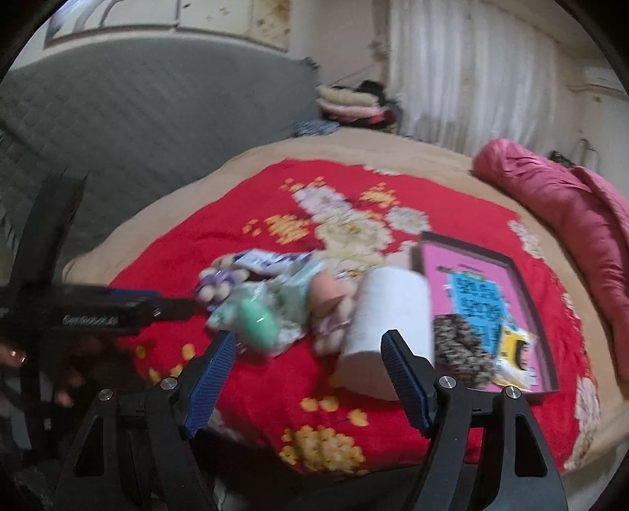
nearest pick (the paper roll @ (388, 314), pixel (460, 432)) - pixel (460, 432)
distance to pixel (368, 239) minus distance to pixel (212, 386) - 358 millimetres
farther target (pixel (343, 267), pixel (230, 111)) - pixel (230, 111)
distance camera to pixel (154, 194) - 584 millimetres
